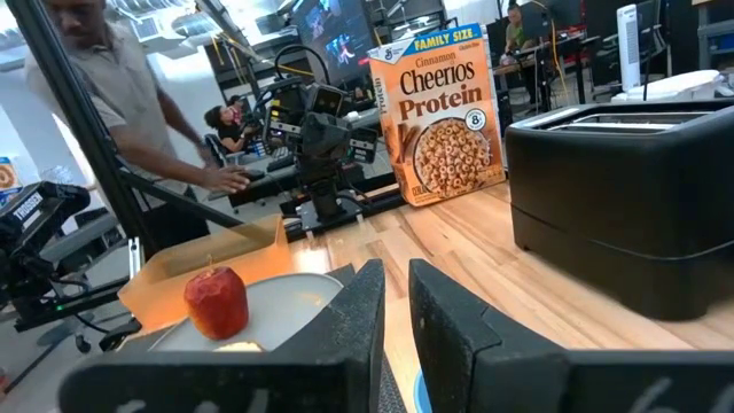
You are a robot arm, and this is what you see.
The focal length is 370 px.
Estimate, in the real 3D scene, the distance from point (x=504, y=168) to point (x=302, y=305). (Unit: centimeters) The vector from point (x=504, y=168) to point (x=302, y=305) has a length of 49.3 cm.
Is it the case that point (x=204, y=255) is closer to the camera than point (x=390, y=239)? Reply YES or NO. NO.
How far does point (x=504, y=168) lie from the point of view of this shot? (Unit: centimeters) Point (x=504, y=168) is at a depth of 75.3 cm.
For this image, is point (x=561, y=90) less than 1000 cm away from the camera? Reply YES or NO. YES.
does point (x=371, y=356) sit further than 3.4 cm away from the lens
Reply YES or NO. YES.
